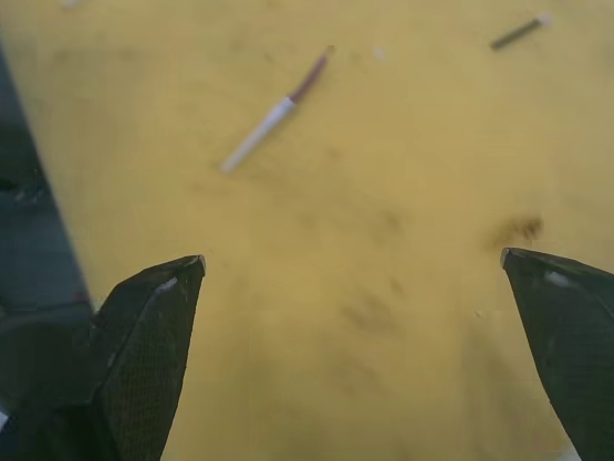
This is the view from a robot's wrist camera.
In the real scene, point <541, 2> and point <209, 159> are separated by 7.6 inches, point to point.
The z-distance from the camera to point <454, 334> is 6.1 inches.
Seen from the camera, point <209, 159> lies at a depth of 7.0 inches.
Seen from the camera, point <245, 20> lies at a depth of 8.2 inches.
